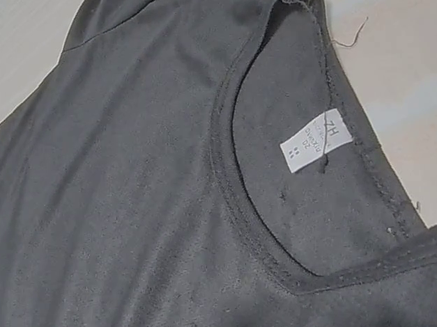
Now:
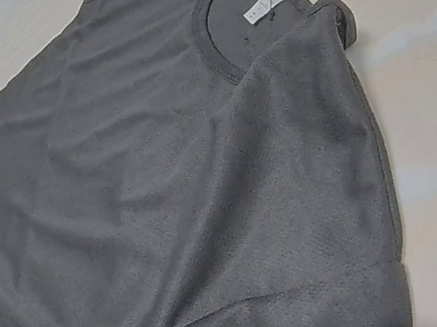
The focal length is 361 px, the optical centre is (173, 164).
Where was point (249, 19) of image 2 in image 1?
[289, 158]
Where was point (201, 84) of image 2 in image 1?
[212, 262]
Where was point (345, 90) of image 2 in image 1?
out of view
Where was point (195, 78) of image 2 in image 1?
[202, 248]
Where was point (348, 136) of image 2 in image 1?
out of view
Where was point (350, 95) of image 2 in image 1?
out of view
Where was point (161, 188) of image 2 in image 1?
out of view
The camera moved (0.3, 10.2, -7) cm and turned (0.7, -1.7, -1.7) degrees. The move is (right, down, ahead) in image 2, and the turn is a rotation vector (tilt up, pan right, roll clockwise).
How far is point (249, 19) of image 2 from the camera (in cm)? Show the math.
Same point in image 1: (289, 158)
Lens distortion: too large to triangulate
Depth by eye ≈ 23.8 cm
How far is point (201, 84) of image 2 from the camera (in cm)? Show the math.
Same point in image 1: (212, 262)
Lens distortion: small
Without the rotation = (212, 262) rotated by (-0.7, 1.7, 1.7) degrees = (220, 268)
Parallax in y = 268 - 84 = 184 px
Pixels from centre = 268 - 164 = 104 px
Depth = (focal length * move down - pixels from centre * move ahead) / parallax = (361 * 10.2 - 104 * (-7)) / 184 = (3682.2 - (-728)) / 184 = 4410.2 / 184 = 24.0 cm
